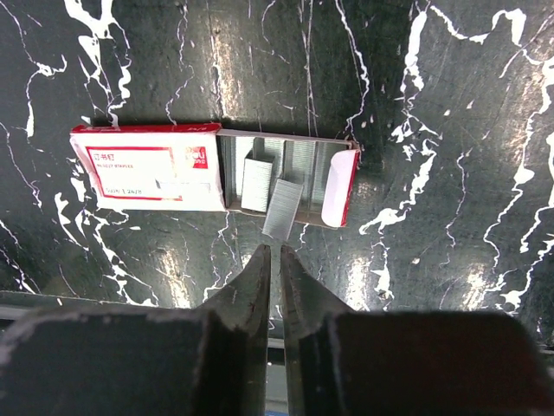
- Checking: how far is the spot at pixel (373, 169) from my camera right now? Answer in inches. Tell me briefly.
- 5.9 in.
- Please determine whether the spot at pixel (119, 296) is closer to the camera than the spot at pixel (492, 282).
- Nope
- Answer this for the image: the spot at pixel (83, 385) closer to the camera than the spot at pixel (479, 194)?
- Yep
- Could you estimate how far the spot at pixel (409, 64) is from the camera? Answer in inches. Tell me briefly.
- Estimated at 4.9 in.
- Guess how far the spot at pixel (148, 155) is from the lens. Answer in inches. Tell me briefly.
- About 5.9 in from the camera.
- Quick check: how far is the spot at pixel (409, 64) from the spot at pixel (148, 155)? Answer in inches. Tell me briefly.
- Best guess: 4.5 in.
